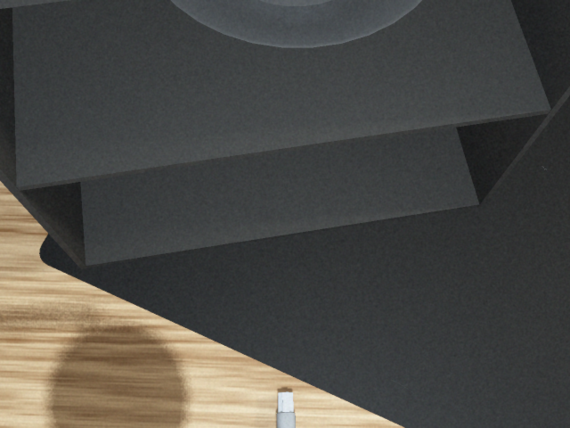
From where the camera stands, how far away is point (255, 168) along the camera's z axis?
1.931 feet

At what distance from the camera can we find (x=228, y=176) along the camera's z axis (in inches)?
23.04

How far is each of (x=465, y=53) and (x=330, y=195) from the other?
18.3cm

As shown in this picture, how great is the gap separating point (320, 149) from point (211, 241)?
0.130m

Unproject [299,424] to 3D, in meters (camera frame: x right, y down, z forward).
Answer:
(0.011, 0.164, 0.514)

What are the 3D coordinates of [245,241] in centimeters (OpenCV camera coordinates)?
(-3.4, 2.3, 56.4)

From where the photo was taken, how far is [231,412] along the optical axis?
20.32 inches

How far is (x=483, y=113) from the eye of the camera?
16.86 inches

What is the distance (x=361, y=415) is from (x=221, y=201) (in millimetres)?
213

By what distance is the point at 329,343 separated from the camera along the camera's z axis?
0.537 metres

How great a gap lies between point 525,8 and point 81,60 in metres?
0.300

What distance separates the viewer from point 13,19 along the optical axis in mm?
449

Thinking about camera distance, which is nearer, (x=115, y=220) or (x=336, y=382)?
(x=336, y=382)

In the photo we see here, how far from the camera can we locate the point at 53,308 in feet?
1.785

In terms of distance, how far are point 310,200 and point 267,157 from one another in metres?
0.056

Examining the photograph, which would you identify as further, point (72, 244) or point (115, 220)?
point (115, 220)

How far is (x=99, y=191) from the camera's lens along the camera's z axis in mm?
578

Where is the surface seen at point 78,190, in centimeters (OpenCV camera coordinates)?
(-17.8, -2.0, 56.9)

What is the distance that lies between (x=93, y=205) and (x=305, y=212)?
0.184 m

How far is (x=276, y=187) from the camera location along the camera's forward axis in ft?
1.910
